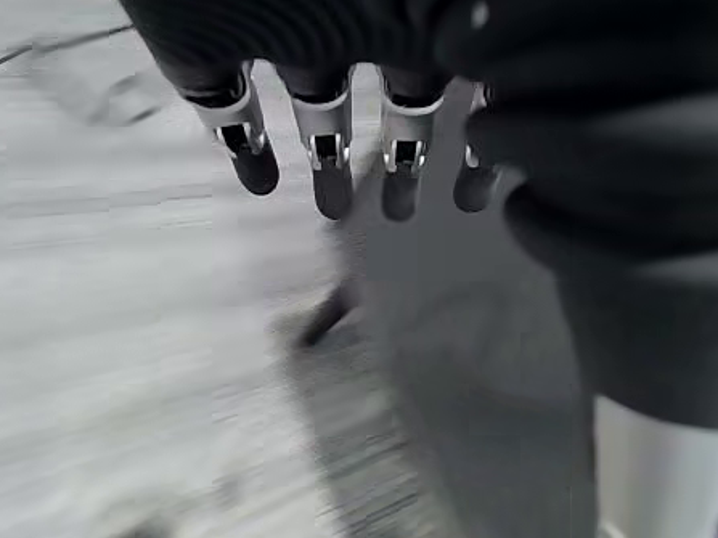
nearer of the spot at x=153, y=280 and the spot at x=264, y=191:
spot at x=264, y=191
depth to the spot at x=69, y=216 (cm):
63.3
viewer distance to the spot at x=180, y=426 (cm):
56.9
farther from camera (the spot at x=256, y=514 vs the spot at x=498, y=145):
spot at x=256, y=514
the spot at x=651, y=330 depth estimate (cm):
6.0
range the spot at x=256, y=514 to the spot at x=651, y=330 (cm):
58.6
